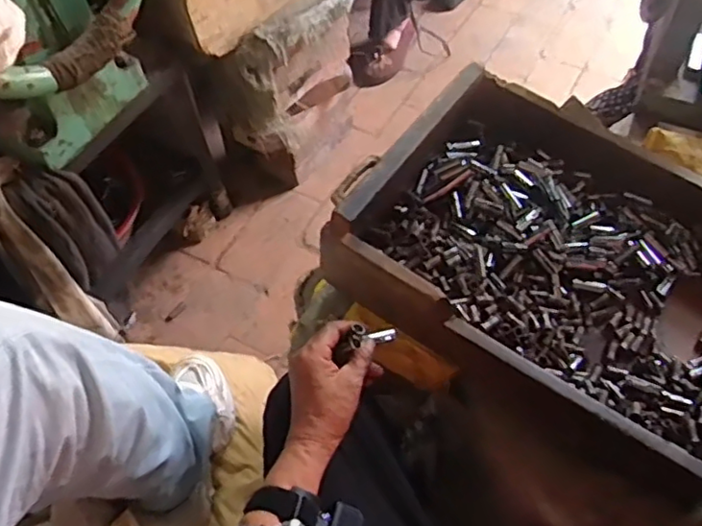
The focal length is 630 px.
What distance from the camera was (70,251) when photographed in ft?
3.082

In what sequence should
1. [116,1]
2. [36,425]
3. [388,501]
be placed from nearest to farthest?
[36,425] → [388,501] → [116,1]

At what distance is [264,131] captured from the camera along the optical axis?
1.204 metres

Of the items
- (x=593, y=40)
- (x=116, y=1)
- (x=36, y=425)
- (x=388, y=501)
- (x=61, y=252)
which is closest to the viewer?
(x=36, y=425)

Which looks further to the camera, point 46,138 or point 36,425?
point 46,138

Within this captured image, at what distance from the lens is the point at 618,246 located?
2.398 feet

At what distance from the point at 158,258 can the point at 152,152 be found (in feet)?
0.681

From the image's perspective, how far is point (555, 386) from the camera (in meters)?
0.617

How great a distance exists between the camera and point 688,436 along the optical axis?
24.58 inches

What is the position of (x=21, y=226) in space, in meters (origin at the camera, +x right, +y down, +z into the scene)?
(-0.437, -0.049, 0.856)

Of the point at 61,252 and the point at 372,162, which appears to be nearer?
the point at 372,162

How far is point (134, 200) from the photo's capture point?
125.3 cm

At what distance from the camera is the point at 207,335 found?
117.6 centimetres

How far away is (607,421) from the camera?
606 millimetres

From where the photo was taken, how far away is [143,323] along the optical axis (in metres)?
1.185

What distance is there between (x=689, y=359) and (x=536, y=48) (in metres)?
1.142

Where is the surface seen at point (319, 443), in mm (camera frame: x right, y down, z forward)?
(-27, 157, 545)

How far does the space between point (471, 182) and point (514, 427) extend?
0.291m

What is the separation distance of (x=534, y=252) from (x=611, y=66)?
3.449ft

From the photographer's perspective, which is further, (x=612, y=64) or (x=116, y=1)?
(x=612, y=64)

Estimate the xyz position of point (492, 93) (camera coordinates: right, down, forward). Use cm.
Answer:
(18.3, -22.0, 80.2)

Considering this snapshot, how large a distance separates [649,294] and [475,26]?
3.742ft

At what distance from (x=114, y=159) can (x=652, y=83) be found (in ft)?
3.144
